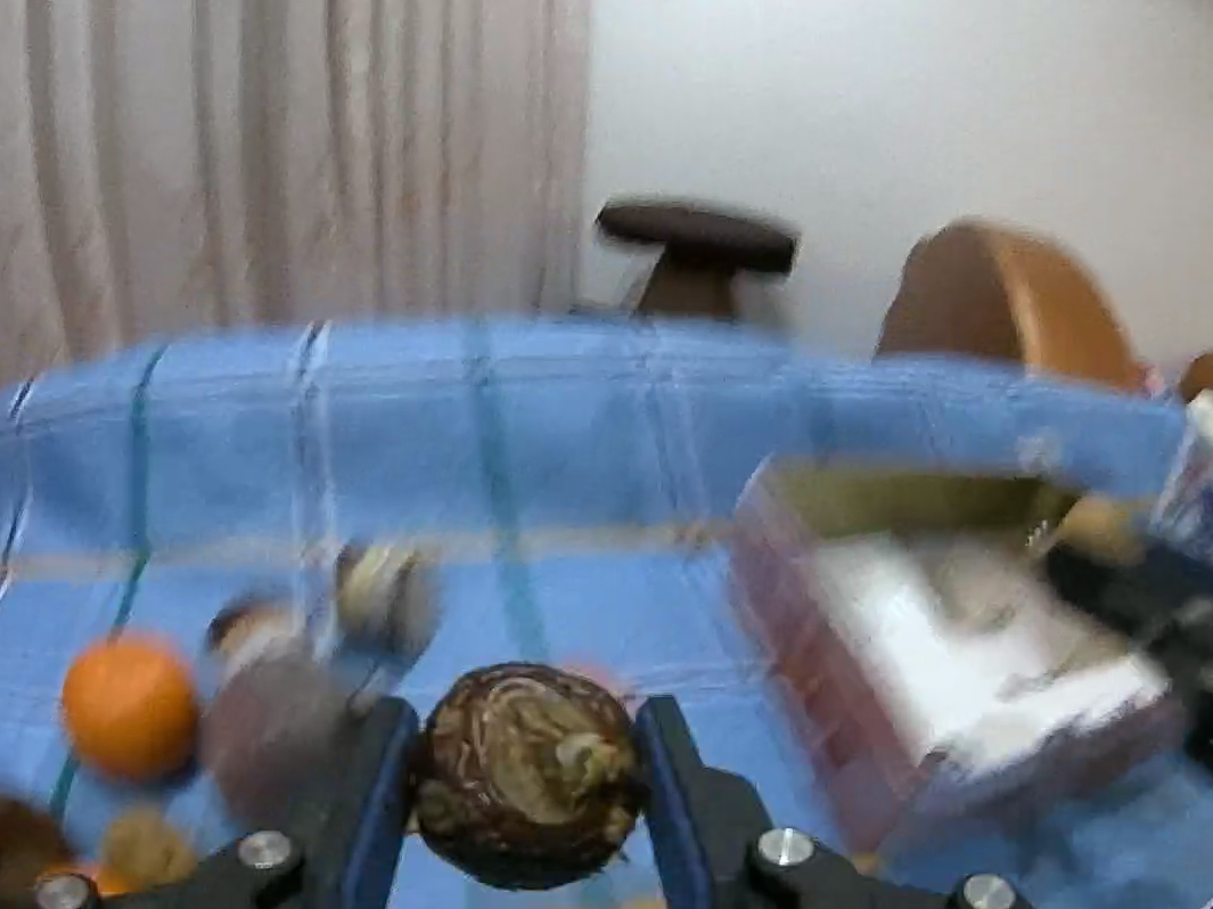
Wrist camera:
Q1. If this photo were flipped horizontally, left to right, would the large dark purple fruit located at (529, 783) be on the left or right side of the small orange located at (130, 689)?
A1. left

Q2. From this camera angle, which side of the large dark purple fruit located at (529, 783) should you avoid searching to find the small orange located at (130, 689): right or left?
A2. right

